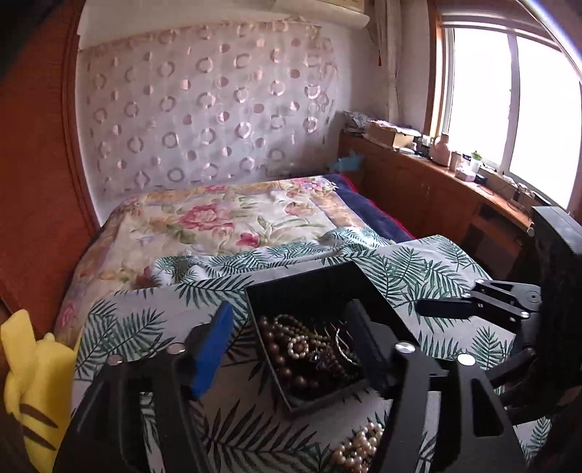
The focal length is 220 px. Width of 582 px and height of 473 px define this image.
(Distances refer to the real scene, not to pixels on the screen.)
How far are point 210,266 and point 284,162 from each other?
1.600m

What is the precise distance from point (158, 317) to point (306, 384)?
19.4cm

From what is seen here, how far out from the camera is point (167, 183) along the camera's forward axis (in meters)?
1.726

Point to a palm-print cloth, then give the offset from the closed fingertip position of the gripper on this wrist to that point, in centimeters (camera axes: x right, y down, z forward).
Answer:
(146, 328), offset (-18.0, 6.5, 9.3)

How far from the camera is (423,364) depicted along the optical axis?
2.52 inches

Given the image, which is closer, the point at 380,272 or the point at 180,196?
the point at 380,272

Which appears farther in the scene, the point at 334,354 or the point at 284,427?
the point at 334,354

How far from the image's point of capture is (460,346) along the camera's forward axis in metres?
0.208

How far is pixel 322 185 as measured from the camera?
53.02 inches

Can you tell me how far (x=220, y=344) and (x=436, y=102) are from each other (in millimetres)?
2185

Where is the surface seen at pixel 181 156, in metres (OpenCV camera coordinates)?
(-0.941, -0.784, 1.648)

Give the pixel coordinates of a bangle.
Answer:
(346, 349)

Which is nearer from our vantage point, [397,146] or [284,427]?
[284,427]

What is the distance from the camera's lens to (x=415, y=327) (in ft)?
0.786

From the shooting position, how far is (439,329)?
0.234m

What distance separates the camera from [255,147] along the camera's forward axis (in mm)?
1853

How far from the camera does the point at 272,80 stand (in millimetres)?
1523

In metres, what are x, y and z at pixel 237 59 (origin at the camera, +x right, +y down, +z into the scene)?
(-0.437, -1.551, 1.314)

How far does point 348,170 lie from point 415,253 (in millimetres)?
1586
